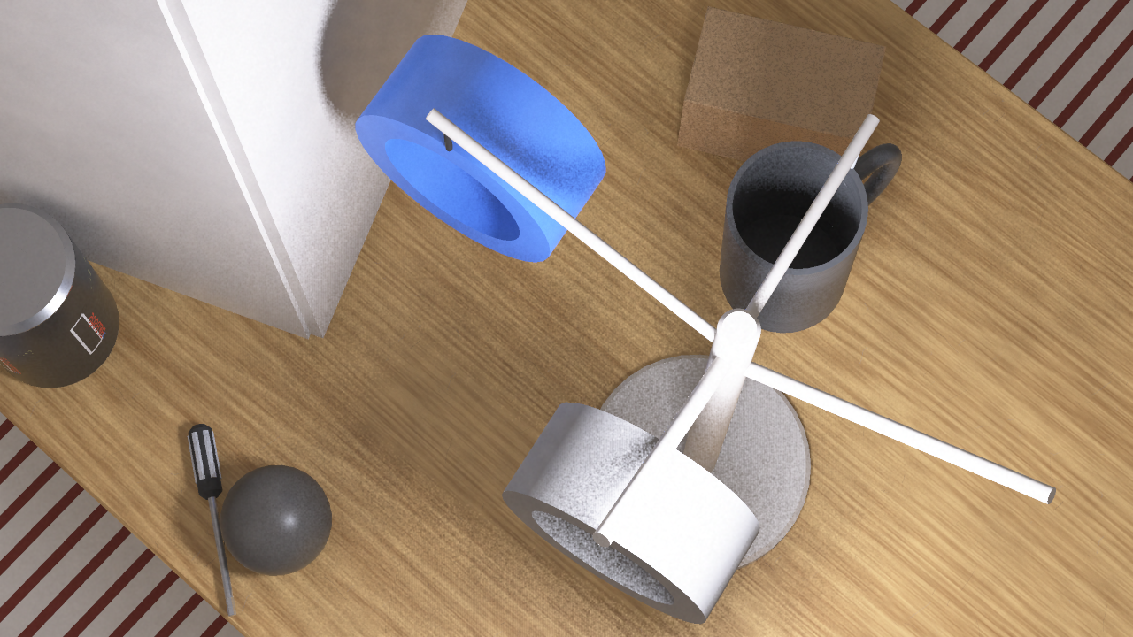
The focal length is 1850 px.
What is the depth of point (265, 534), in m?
0.982
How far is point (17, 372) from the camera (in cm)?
103.7
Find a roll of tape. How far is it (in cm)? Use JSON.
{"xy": [498, 126], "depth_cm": 81.8}
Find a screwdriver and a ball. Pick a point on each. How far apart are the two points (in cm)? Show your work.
Screwdriver: at (211, 492), depth ≈ 103.4 cm
Ball: at (275, 520), depth ≈ 98.2 cm
Difference in the image plane ≈ 4.5 cm
Depth difference = 103.4 - 98.2 = 5.2 cm
Straight-line distance = √(difference in the image plane² + depth difference²) = √(4.5² + 5.2²) = 6.9 cm
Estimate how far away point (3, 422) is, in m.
1.730
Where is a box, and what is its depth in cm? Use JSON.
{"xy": [775, 87], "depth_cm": 105.1}
